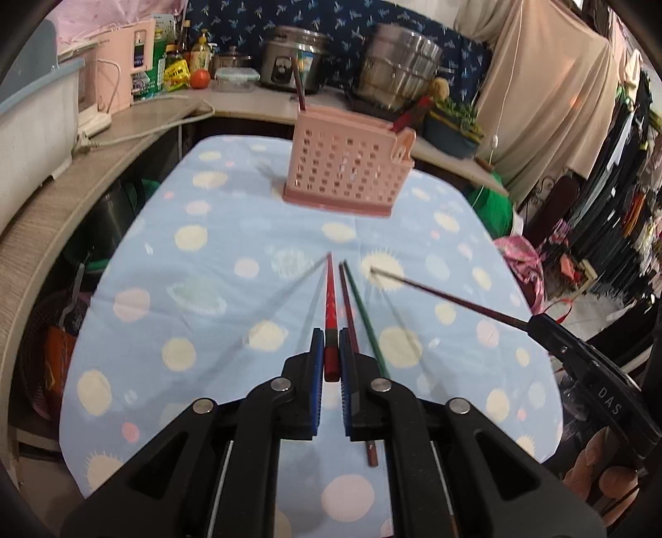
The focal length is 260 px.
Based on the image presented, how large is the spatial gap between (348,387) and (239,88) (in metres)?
0.88

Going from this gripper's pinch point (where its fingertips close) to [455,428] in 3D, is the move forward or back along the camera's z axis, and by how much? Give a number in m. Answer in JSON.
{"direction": "back", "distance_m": 0.080}

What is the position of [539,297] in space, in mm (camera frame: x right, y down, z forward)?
(1013, 141, 925)

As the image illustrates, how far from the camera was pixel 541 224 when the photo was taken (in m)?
1.06

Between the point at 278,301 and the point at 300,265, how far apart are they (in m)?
0.06

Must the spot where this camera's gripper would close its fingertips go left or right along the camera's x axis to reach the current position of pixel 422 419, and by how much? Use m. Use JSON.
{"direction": "right", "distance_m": 0.024}

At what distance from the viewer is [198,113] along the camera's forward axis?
493 millimetres

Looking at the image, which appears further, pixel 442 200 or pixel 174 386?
pixel 442 200

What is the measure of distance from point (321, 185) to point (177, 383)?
0.32 m

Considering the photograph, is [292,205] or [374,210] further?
[374,210]

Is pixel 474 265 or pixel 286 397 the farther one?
pixel 474 265

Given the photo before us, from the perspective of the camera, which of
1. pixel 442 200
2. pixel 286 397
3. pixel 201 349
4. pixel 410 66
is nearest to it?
pixel 286 397

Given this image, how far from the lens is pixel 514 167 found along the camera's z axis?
42.43 inches

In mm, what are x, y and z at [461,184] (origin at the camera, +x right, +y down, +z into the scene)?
(503, -326, 854)

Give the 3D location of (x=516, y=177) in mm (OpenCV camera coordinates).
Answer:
(1059, -524, 1105)

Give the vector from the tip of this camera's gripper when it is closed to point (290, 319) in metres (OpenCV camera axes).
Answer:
(-0.042, 0.018, 0.125)

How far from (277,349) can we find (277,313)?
40mm

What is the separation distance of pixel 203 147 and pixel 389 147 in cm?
38.4

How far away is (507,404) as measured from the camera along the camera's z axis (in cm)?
23.9

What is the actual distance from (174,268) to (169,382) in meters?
0.13

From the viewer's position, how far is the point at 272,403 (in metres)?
0.06

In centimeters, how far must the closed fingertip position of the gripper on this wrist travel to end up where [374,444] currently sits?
14.2

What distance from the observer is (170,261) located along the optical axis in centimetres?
25.6

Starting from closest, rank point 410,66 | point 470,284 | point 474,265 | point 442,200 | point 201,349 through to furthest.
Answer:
point 201,349 < point 470,284 < point 474,265 < point 442,200 < point 410,66

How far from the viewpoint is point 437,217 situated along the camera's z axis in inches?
18.64

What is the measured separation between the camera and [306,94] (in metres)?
0.77

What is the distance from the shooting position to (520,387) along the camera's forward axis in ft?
0.85
